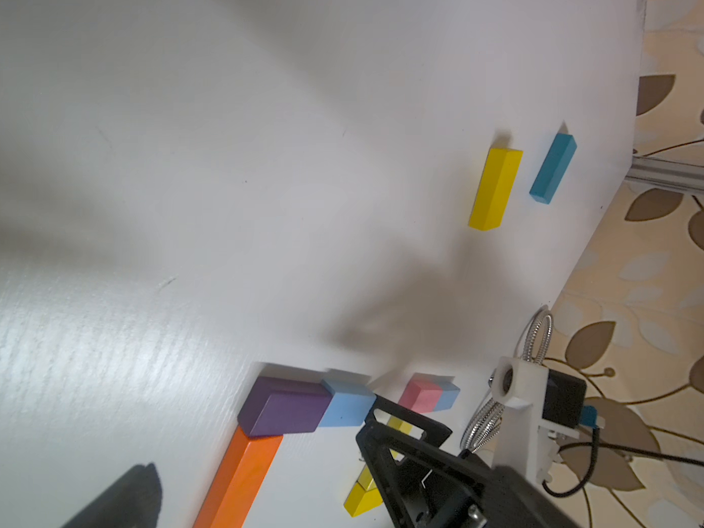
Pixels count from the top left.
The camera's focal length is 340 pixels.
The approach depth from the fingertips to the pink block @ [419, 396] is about 19.7 centimetres.
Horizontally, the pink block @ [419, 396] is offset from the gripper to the right.
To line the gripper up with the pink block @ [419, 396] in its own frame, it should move 9.6 centimetres to the right and 15.4 centimetres down.
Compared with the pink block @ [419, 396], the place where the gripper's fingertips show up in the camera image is lower.
